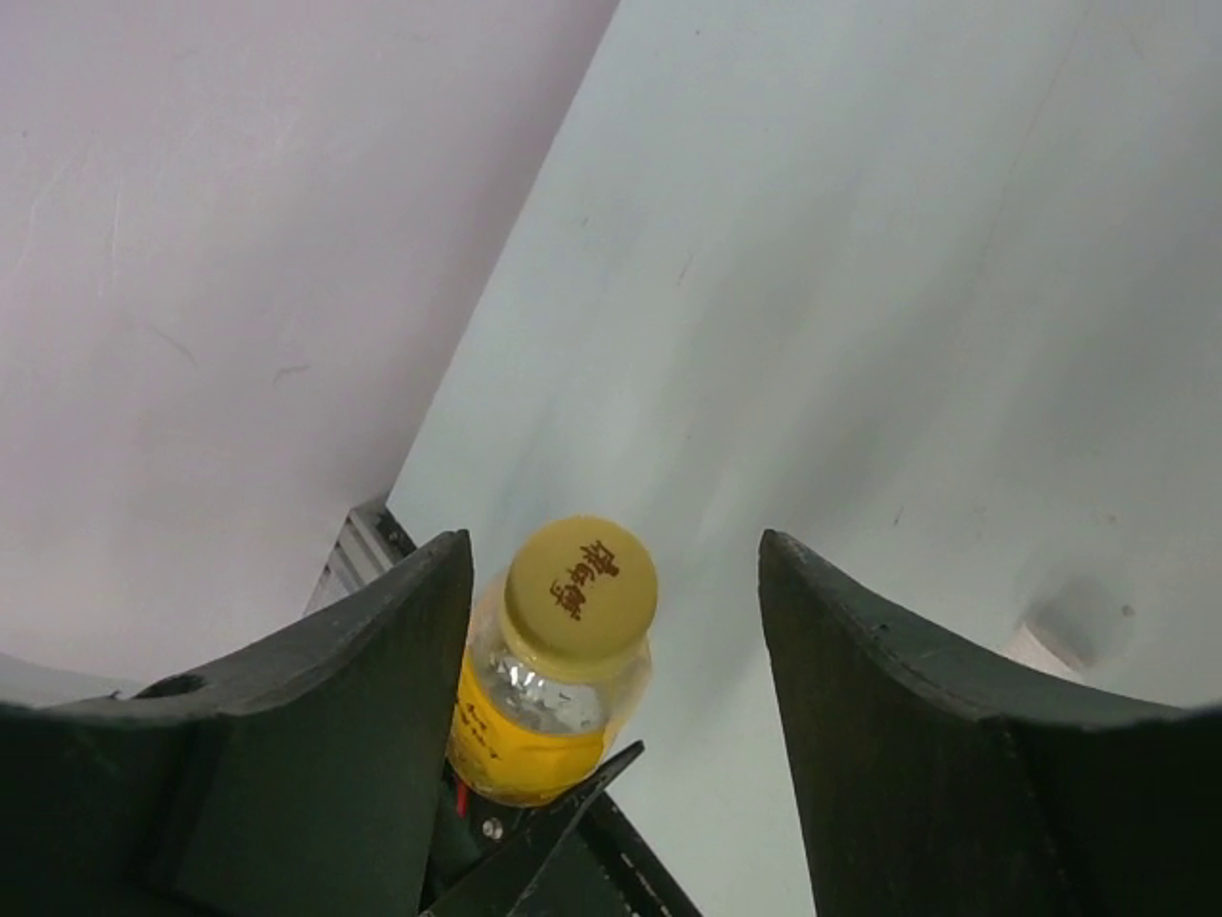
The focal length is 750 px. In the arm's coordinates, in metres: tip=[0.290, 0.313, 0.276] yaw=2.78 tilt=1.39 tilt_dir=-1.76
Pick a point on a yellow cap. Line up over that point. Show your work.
Yellow cap: at (579, 606)
Where the gripper would land: (613, 547)
Offset right in the picture ~ -0.007 m
Offset up in the picture ~ -0.011 m
Picture right, in the arm's axes = (cos(yaw), sin(yaw)) = (cos(2.78), sin(2.78)) = (-0.935, 0.354)
Picture up, in the arm's axes = (-sin(yaw), cos(yaw)) = (-0.354, -0.935)
Move = offset right * picture right + offset up * picture up = -0.007 * (-0.935, 0.354) + (-0.011) * (-0.354, -0.935) = (0.010, 0.008) m
New position = tip + move = (0.290, 0.313) + (0.010, 0.008) = (0.300, 0.321) m
Distance to move = sqrt(0.010**2 + 0.008**2) = 0.013 m
Already lined up (within 0.02 m)? 0.013 < 0.02, so yes
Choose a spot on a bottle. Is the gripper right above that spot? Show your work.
Bottle: at (558, 667)
Where the gripper would land: (613, 547)
Offset right in the picture ~ -0.014 m
Offset up in the picture ~ -0.022 m
Picture right, in the arm's axes = (cos(yaw), sin(yaw)) = (cos(2.78), sin(2.78)) = (-0.935, 0.354)
Picture up, in the arm's axes = (-sin(yaw), cos(yaw)) = (-0.354, -0.935)
Move = offset right * picture right + offset up * picture up = -0.014 * (-0.935, 0.354) + (-0.022) * (-0.354, -0.935) = (0.021, 0.016) m
New position = tip + move = (0.290, 0.313) + (0.021, 0.016) = (0.311, 0.329) m
Distance to move = sqrt(0.021**2 + 0.016**2) = 0.026 m
Lined up (within 0.02 m)? 0.026 >= 0.02, so no
